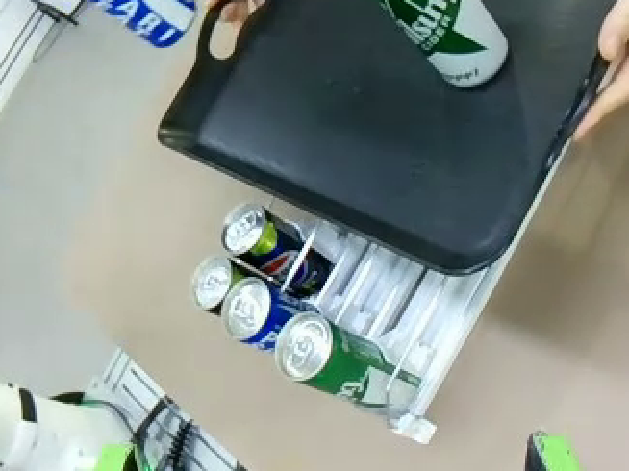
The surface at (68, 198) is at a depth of 306.6 cm.
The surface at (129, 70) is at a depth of 315.9 cm.
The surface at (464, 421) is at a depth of 55.2 cm.
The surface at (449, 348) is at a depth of 57.8 cm.
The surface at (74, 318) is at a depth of 265.0 cm.
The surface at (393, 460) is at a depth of 57.9 cm.
